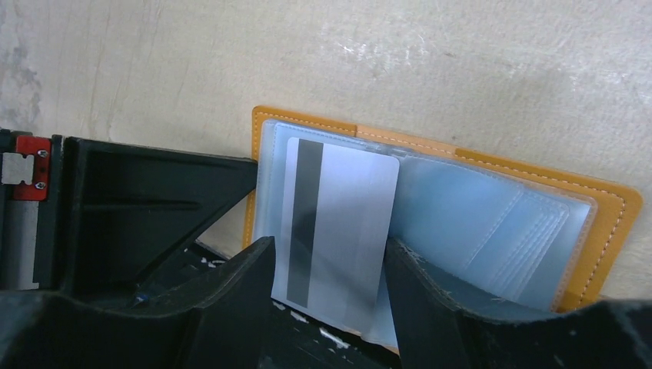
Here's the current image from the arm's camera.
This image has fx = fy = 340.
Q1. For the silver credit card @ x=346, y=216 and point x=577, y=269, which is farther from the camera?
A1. the silver credit card @ x=346, y=216

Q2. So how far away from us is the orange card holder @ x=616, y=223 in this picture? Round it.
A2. approximately 11 centimeters

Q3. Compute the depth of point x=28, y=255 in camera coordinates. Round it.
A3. approximately 10 centimeters

